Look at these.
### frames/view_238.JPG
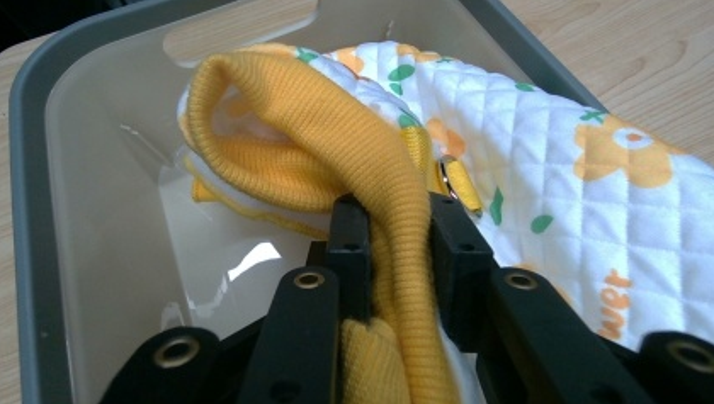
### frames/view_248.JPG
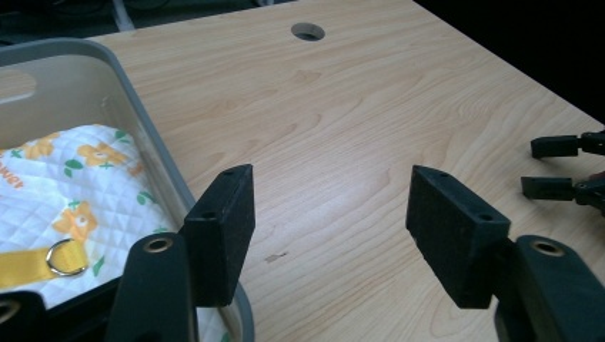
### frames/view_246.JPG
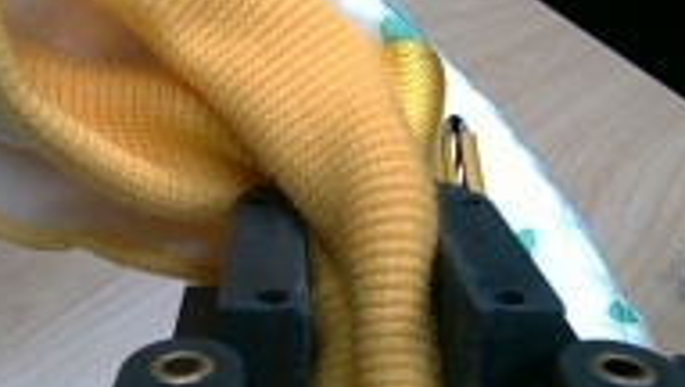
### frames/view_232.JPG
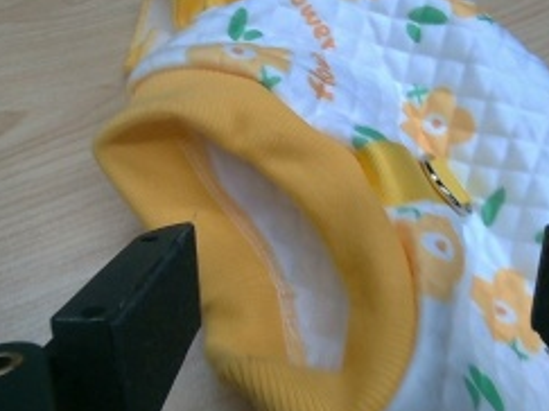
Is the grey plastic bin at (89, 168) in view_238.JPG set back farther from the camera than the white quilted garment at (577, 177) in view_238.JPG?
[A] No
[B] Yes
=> [B] Yes
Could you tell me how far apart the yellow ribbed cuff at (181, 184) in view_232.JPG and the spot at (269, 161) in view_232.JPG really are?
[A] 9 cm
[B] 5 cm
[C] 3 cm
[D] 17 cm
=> [C] 3 cm
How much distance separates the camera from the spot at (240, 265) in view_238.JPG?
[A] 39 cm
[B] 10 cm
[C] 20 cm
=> [C] 20 cm
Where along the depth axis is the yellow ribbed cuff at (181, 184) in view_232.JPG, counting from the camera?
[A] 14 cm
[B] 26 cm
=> [A] 14 cm
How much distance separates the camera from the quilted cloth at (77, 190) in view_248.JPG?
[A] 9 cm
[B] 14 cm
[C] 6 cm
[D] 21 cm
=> [D] 21 cm
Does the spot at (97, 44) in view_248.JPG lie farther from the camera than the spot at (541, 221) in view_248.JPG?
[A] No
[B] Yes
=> [A] No
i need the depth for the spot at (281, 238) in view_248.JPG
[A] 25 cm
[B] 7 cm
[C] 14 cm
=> [A] 25 cm
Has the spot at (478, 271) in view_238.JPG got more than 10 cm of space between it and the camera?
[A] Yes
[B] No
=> [B] No
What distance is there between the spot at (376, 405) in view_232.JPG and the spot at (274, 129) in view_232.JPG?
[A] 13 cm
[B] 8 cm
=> [B] 8 cm
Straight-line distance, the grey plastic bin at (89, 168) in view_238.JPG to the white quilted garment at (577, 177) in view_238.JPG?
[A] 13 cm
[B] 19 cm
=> [B] 19 cm
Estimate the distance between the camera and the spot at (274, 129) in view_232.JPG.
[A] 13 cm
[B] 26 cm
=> [A] 13 cm
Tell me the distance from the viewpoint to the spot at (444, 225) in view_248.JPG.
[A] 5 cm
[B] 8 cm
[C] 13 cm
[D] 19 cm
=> [B] 8 cm
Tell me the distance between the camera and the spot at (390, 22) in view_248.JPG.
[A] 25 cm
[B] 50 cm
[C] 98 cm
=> [B] 50 cm
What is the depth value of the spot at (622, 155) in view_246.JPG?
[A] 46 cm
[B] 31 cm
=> [A] 46 cm
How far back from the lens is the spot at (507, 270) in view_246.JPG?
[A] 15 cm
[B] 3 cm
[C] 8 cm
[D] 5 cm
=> [C] 8 cm
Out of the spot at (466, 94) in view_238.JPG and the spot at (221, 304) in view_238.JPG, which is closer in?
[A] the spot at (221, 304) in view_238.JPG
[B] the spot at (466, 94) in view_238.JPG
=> [B] the spot at (466, 94) in view_238.JPG
